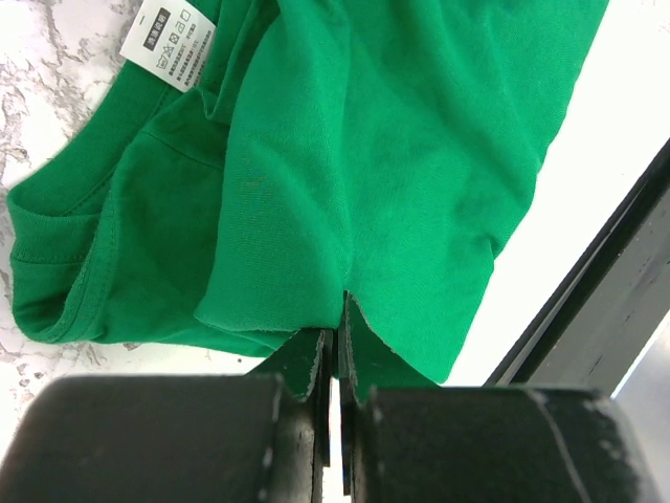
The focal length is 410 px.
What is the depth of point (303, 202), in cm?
12.8
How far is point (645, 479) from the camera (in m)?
0.030
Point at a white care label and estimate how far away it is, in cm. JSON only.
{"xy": [171, 36], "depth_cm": 15.7}
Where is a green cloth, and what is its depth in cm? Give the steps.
Pixel: (354, 147)
Edge pixels: (12, 190), (533, 190)
Apparent size = 533 − 12 = 521 px
True size ≈ 24.0 cm
Depth = focal length × true size / apparent size = 410 × 24.0 / 521 = 18.9 cm
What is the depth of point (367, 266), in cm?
19.4
